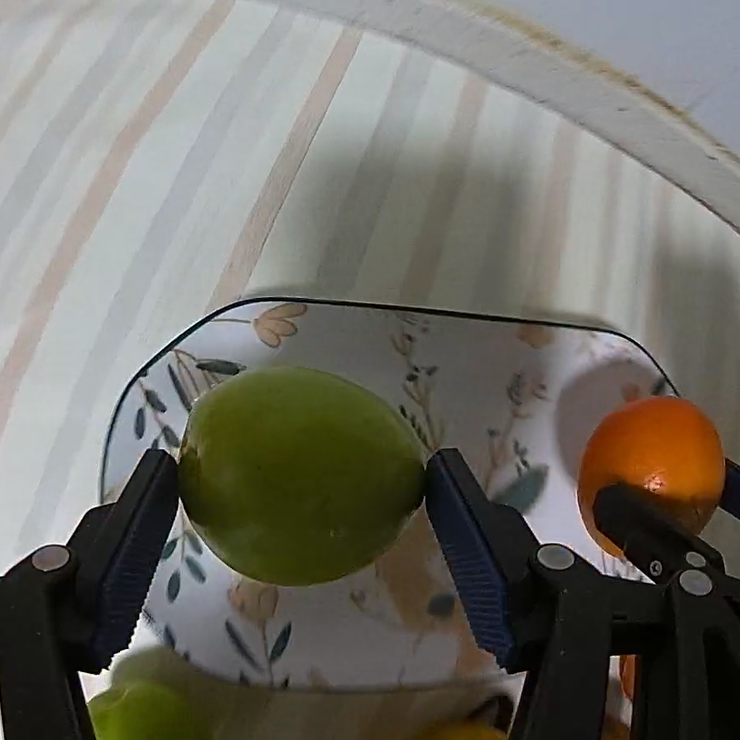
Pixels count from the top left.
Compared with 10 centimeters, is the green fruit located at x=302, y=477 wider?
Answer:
No.
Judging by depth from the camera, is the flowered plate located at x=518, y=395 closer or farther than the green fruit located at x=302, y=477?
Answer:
Farther.
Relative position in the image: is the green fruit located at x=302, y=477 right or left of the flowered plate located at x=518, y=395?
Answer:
Left.
